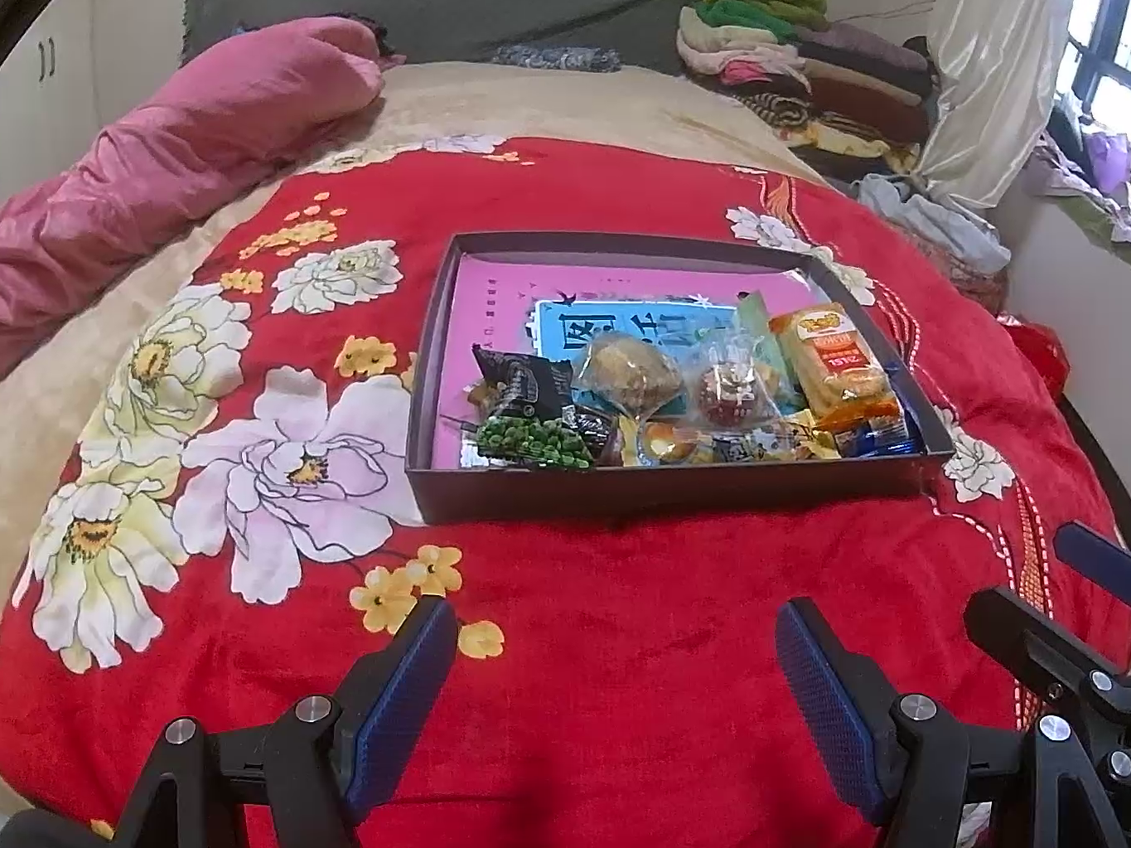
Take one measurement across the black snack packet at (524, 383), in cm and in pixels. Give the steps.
True size ~ 4.0 cm
Opposite edges: (486, 380), (571, 388)
Apparent size = sqrt((571 - 486)**2 + (388 - 380)**2) = 85 px
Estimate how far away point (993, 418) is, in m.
0.36
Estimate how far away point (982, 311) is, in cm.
45.0
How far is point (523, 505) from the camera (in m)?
0.23
